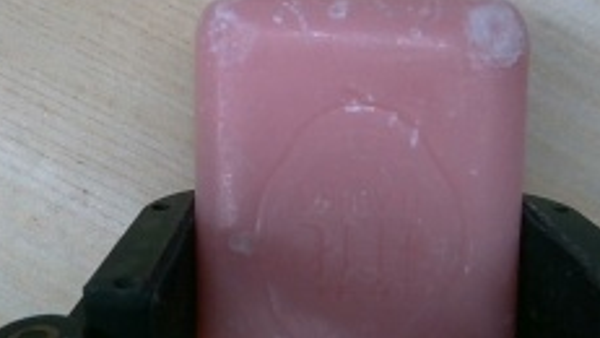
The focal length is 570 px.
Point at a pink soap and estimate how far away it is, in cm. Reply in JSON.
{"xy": [362, 87], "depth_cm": 7.9}
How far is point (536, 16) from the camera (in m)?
0.112
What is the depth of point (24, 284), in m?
0.128
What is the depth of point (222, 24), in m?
0.080
